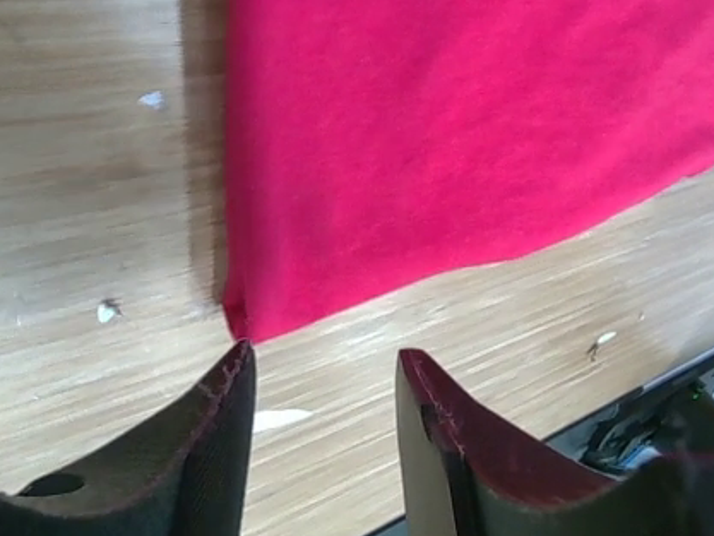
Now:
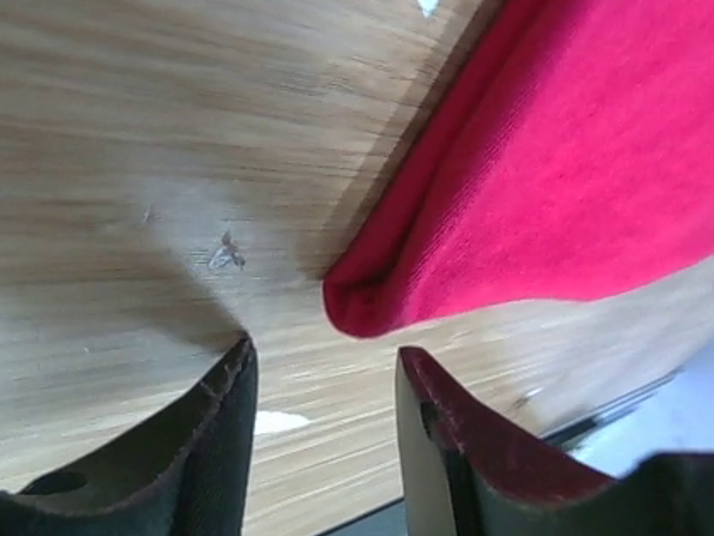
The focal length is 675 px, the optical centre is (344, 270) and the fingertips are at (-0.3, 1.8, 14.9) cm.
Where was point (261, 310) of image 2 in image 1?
[178, 339]
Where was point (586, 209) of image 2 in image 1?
[444, 188]
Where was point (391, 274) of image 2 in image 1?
[257, 292]
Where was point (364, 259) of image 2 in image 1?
[236, 283]
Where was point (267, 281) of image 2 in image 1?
[167, 317]
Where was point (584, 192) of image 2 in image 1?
[430, 175]
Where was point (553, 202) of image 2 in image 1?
[397, 193]
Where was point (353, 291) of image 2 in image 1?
[238, 311]
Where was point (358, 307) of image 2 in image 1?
[245, 322]
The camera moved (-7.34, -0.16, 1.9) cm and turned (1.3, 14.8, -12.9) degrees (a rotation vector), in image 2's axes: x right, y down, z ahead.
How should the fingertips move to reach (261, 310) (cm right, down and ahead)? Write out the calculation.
Match in image 1: (178, 339)
Lens distortion: small
With the camera's turn undone = (178, 339) rotated by (-1.3, -14.8, 12.9) degrees = (-38, 299)
Parallax in x = -38 - 261 = -299 px
Pixels from centre = -38 - 344 = -382 px
Depth = (focal length * move right - pixels from centre * move ahead) / parallax = (675 * (-7.34) - (-382) * 1.9) / (-299) = (-4954.5 - (-725.8)) / (-299) = -4228.7 / (-299) = 14.1 cm
Right of the camera = (x - centre x) * depth / focal length = (261 - 344) * 14.1 / 675 = -1.7 cm
Down from the camera = (y - centre y) * depth / focal length = (310 - 270) * 14.1 / 675 = 0.8 cm
From the fingertips = (right, down, depth) - fingertips = (-1.7, 0.8, 14.1) - (-0.3, 1.8, 14.9) = (-1.4, -1.0, -0.8) cm
Is that point where the fingertips would close? maybe
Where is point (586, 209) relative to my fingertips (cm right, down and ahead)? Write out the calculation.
Match in image 1: (444, 188)
Lens distortion: small
With the camera's turn undone = (444, 188) rotated by (-1.3, -14.8, 12.9) degrees = (284, 209)
Parallax in x = 284 - 586 = -302 px
Pixels from centre = 284 - 344 = -60 px
Depth = (focal length * move right - pixels from centre * move ahead) / parallax = (675 * (-7.34) - (-60) * 1.9) / (-302) = (-4954.5 - (-114)) / (-302) = -4840.5 / (-302) = 16.0 cm
Right of the camera = (x - centre x) * depth / focal length = (586 - 344) * 16.0 / 675 = 5.7 cm
Down from the camera = (y - centre y) * depth / focal length = (209 - 270) * 16.0 / 675 = -1.4 cm
From the fingertips = (right, down, depth) - fingertips = (5.7, -1.4, 16.0) - (-0.3, 1.8, 14.9) = (6.0, -3.2, 1.1) cm
Is that point where the fingertips would close? no
